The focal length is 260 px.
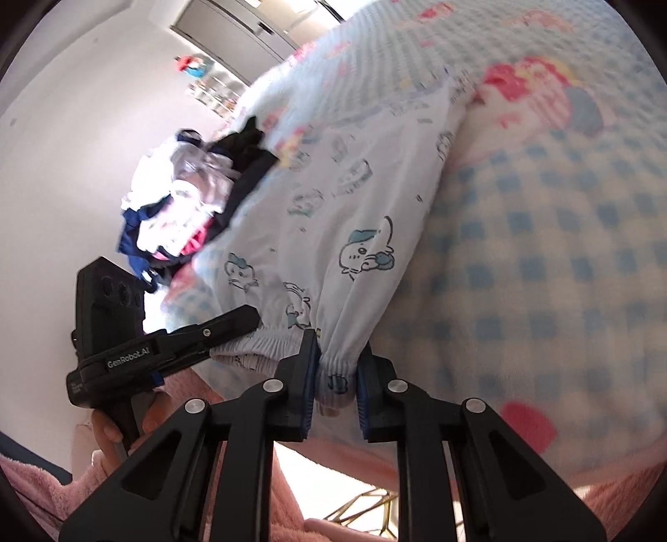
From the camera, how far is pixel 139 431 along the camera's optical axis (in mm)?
124

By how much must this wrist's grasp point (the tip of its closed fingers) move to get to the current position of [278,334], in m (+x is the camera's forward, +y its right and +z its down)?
(0.048, -0.039, 0.008)

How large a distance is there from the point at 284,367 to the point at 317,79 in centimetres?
76.6

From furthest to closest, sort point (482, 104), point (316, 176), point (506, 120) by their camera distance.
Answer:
point (316, 176) → point (482, 104) → point (506, 120)

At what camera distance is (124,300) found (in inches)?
6.60

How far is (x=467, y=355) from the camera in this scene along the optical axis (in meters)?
0.12

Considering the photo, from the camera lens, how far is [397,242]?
0.14m

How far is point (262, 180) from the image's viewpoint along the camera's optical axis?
1.345ft

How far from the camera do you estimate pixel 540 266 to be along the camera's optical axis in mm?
101

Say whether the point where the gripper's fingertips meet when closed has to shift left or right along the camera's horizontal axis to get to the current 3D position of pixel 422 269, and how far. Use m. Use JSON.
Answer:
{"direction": "right", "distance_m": 0.056}

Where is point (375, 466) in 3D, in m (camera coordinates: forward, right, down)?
(0.140, 0.030, 0.135)

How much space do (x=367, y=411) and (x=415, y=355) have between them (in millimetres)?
71

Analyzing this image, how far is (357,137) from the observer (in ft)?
0.84

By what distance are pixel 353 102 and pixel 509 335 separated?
401mm

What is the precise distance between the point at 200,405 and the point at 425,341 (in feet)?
0.39

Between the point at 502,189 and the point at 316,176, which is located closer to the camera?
the point at 502,189

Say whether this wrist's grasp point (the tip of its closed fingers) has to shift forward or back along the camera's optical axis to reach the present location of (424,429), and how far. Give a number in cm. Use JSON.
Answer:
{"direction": "back", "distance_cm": 7.1}

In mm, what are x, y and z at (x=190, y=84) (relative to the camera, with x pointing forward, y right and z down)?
(1877, -1515, -2013)

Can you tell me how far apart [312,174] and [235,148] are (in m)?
0.33

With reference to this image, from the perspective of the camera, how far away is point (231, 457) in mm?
48

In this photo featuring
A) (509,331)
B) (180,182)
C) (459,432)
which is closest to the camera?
(459,432)

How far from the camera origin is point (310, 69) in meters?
0.69

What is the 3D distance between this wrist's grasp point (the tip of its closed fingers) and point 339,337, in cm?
2.1

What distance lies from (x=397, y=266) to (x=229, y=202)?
0.38 metres

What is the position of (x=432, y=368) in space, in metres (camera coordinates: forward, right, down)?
(0.127, 0.056, 0.053)

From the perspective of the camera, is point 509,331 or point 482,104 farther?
point 482,104

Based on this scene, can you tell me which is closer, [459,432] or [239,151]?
[459,432]
